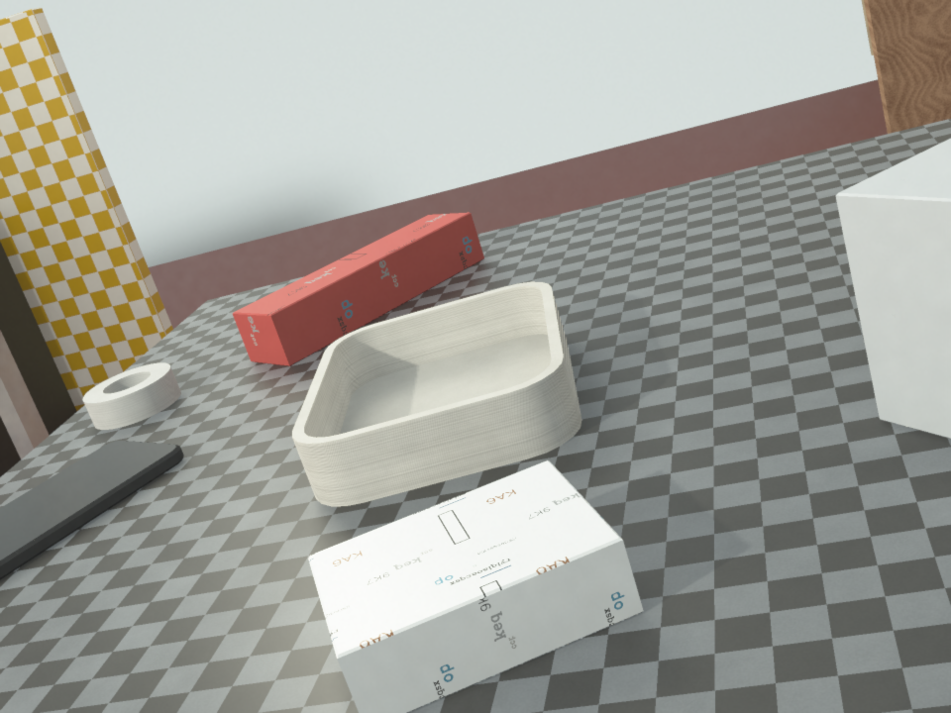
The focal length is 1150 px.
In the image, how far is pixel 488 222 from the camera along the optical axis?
4528 millimetres

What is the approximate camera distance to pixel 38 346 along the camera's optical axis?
11.460 ft

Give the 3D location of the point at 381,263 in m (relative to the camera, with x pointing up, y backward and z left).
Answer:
(0.063, -0.781, 0.064)

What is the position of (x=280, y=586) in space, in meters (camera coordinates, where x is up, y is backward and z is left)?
(-0.092, -0.461, 0.078)

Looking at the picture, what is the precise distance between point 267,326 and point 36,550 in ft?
0.722

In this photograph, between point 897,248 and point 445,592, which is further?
point 897,248

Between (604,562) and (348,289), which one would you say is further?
(348,289)

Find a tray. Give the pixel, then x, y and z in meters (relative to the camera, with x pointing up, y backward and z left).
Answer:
[435, 376], at (-0.011, -0.629, 0.022)

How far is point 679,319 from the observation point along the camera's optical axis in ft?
1.997

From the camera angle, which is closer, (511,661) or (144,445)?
(511,661)

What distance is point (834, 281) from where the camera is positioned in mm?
592

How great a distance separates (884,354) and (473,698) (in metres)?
0.198

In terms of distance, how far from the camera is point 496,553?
37.6 centimetres

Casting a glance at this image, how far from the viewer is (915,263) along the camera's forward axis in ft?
1.289

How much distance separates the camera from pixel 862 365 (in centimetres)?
49.1

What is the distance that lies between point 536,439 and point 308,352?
11.08 inches

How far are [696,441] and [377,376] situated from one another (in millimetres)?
236

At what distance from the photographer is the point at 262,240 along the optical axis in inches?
220.97
